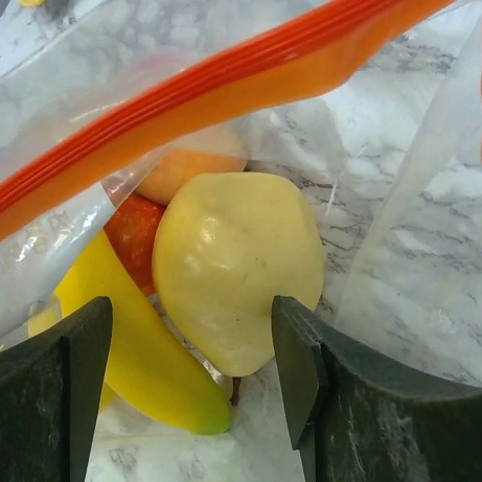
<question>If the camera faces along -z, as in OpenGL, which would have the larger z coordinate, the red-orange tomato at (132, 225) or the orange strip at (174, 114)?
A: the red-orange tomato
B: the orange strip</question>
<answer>B</answer>
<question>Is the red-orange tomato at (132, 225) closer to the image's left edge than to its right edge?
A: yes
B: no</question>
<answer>A</answer>
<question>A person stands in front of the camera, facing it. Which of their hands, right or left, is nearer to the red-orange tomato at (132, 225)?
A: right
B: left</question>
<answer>A</answer>
